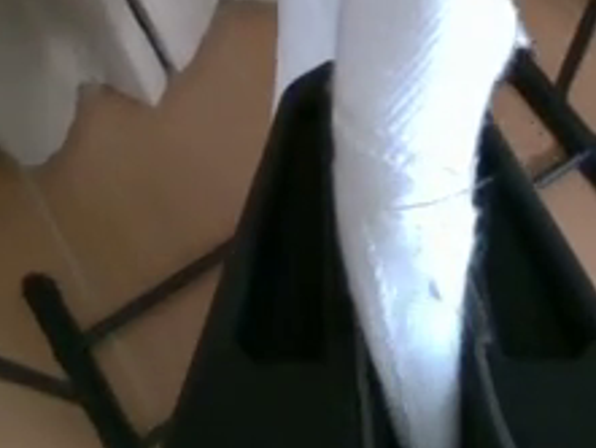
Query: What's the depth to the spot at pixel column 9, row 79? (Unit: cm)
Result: The camera is 112.1 cm from the spot at pixel column 9, row 79.
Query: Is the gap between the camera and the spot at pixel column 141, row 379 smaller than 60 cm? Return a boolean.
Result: false
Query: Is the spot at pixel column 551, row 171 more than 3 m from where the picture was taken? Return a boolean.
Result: false
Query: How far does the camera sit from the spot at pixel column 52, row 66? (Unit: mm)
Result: 1182 mm, roughly.
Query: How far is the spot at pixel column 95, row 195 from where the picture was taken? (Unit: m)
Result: Roughly 1.281 m.
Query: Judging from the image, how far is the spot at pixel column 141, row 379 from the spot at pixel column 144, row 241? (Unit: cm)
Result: Close to 18.9 cm.
